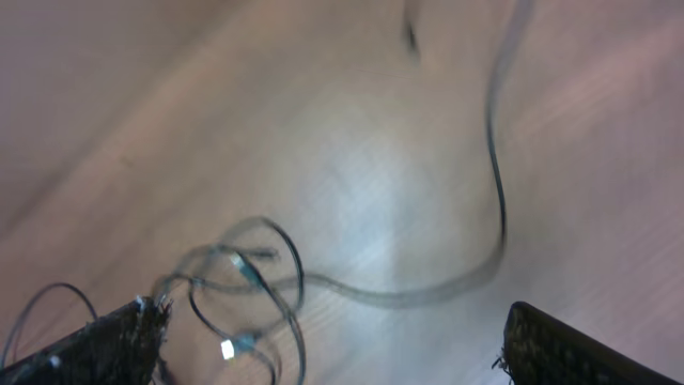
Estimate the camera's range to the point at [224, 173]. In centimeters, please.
Roughly 45.5 centimeters
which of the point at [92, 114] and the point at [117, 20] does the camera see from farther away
The point at [92, 114]
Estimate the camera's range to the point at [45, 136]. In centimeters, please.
Roughly 44.8 centimeters
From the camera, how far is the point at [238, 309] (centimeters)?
Roughly 43.0 centimeters
